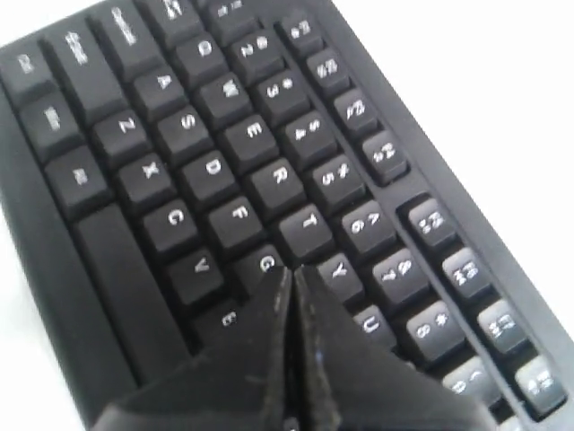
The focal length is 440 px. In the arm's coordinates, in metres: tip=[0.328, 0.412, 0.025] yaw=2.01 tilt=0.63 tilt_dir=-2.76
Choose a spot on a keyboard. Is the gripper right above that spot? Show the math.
Keyboard: at (198, 145)
Going straight down, the gripper lands at: (287, 321)
Offset right in the image ~ -0.031 m
Offset up in the image ~ 0.058 m
Image right, in the arm's axes = (cos(yaw), sin(yaw)) = (cos(2.01), sin(2.01)) = (-0.425, 0.905)
Image up, in the arm's axes = (-sin(yaw), cos(yaw)) = (-0.905, -0.425)
Move = offset right * image right + offset up * image up = -0.031 * (-0.425, 0.905) + 0.058 * (-0.905, -0.425) = (-0.039, -0.053) m
Goal = tip + move = (0.328, 0.412) + (-0.039, -0.053) = (0.289, 0.359) m
Length of the move = sqrt((-0.039)**2 + (-0.053)**2) = 0.066 m
Lined up (within 0.02 m)? 0.066 >= 0.02, so no
